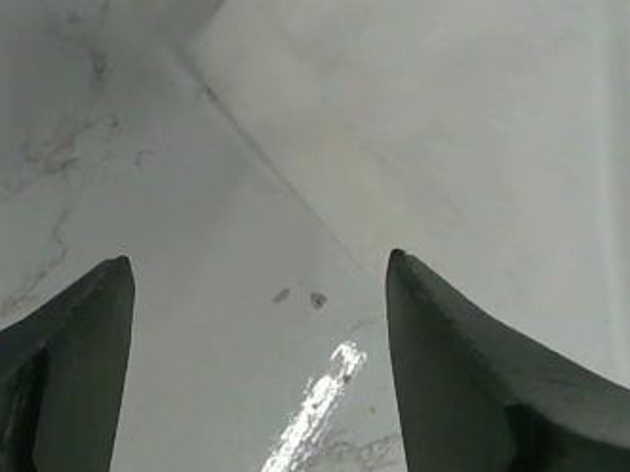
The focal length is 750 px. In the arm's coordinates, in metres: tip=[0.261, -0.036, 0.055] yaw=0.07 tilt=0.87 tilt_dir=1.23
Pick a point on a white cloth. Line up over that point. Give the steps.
White cloth: at (467, 40)
Where the gripper would land: (179, 242)
Offset right in the image ≈ 0.089 m
Offset up in the image ≈ 0.054 m
Image right, in the arm's axes = (cos(yaw), sin(yaw)) = (cos(0.07), sin(0.07)) = (0.998, 0.070)
Image up, in the arm's axes = (-sin(yaw), cos(yaw)) = (-0.070, 0.998)
Move = offset right × image right + offset up × image up = 0.089 × (0.998, 0.070) + 0.054 × (-0.070, 0.998) = (0.085, 0.060) m
New position = tip + move = (0.261, -0.036) + (0.085, 0.060) = (0.346, 0.024) m
Distance to move = √(0.085² + 0.060²) = 0.104 m
Already lined up (within 0.02 m)? 0.104 ≥ 0.02, so no
